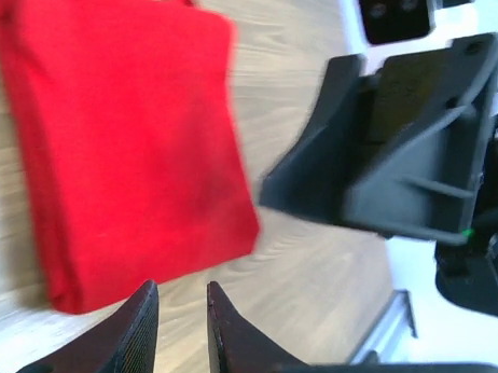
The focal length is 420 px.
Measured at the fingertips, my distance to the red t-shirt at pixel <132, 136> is 6 inches.
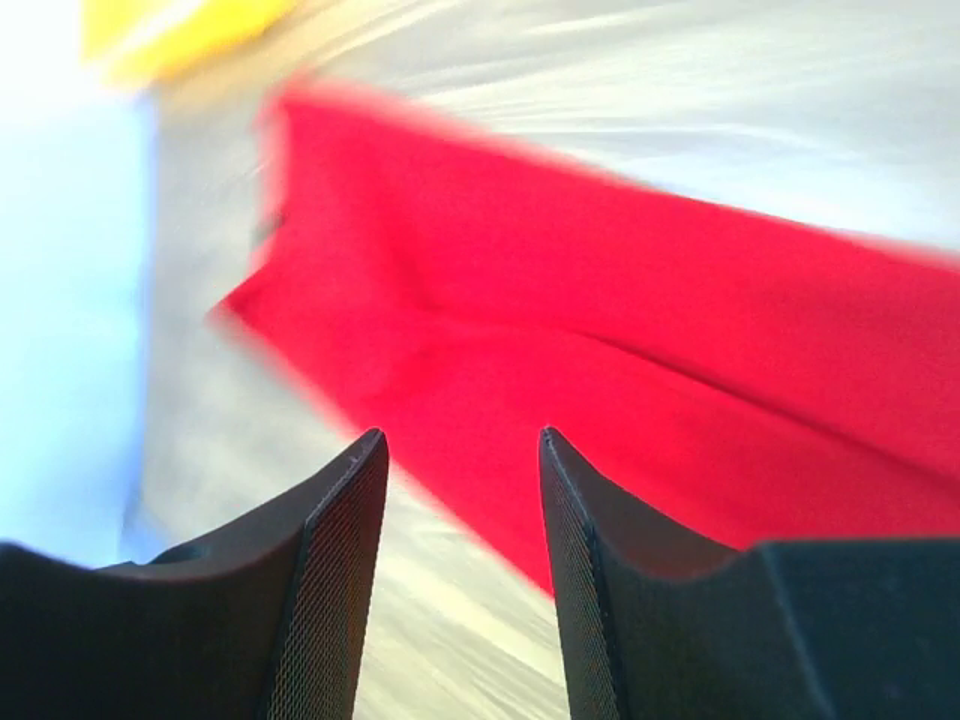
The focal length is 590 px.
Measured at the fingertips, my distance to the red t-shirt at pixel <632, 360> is 5 inches.
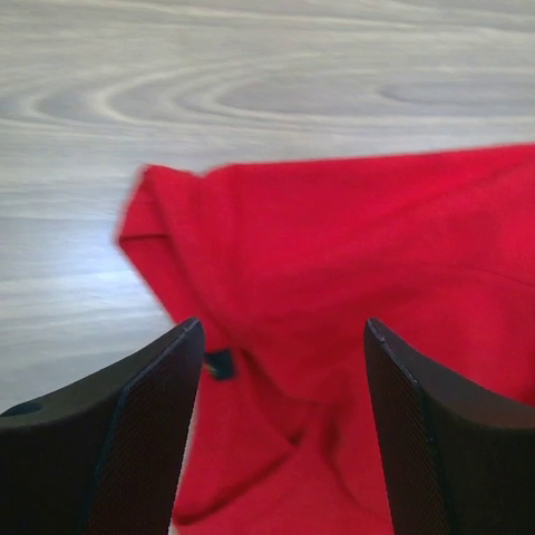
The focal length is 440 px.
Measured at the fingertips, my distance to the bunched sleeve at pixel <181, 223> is 4 inches.
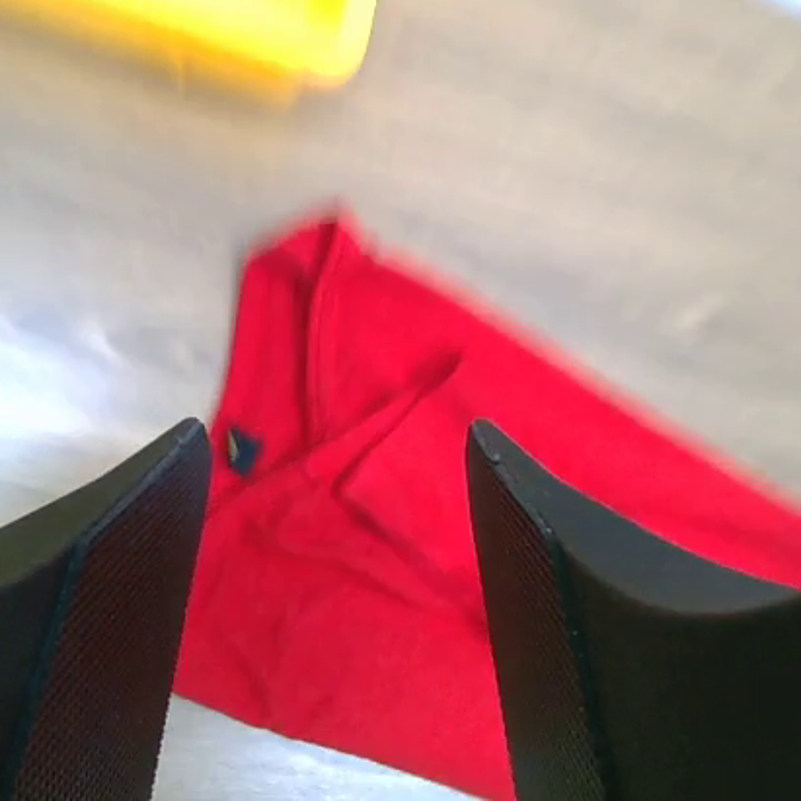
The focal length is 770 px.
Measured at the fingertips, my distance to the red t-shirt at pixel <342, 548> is 8 inches.
